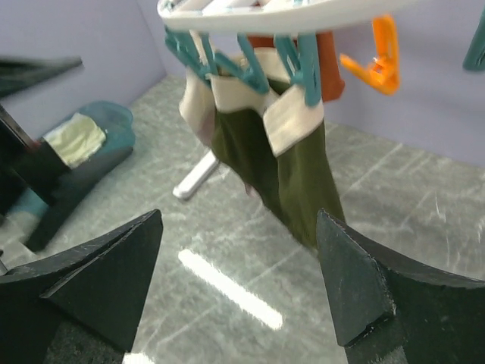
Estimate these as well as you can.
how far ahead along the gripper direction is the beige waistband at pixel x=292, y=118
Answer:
In the pointing direction, the distance still to close between the jaws and the beige waistband at pixel x=292, y=118 is 0.118 metres.
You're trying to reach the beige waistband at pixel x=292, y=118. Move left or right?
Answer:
From the hand's current position, the beige waistband at pixel x=292, y=118 is to the right.
